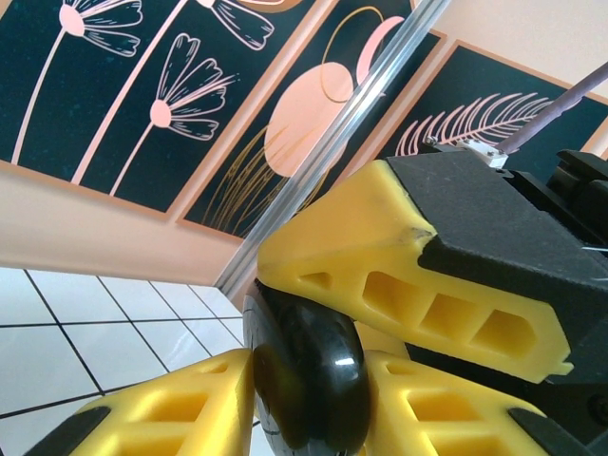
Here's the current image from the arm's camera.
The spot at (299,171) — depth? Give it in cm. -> 83.9
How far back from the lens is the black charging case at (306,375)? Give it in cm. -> 7.0
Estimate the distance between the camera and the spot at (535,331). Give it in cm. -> 7.1
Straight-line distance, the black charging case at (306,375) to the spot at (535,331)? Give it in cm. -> 4.4
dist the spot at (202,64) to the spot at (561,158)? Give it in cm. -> 49.5
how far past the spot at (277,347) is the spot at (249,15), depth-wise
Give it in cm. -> 44.0
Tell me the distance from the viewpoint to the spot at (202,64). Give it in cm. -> 51.0
